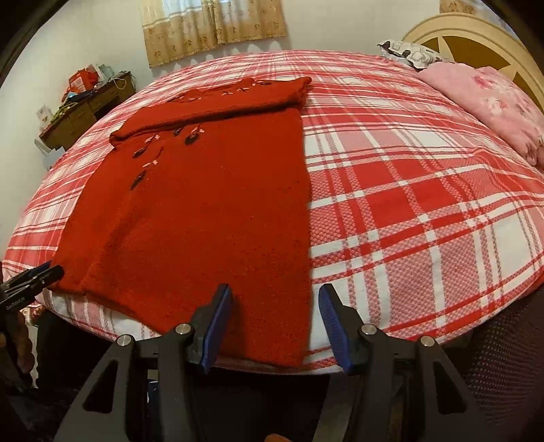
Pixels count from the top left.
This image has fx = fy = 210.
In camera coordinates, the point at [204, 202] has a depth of 6.7 inches.
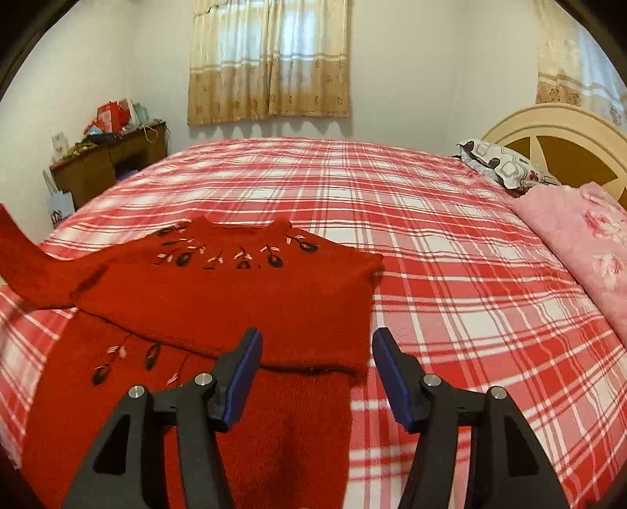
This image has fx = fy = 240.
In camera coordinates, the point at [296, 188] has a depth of 20.7 inches.
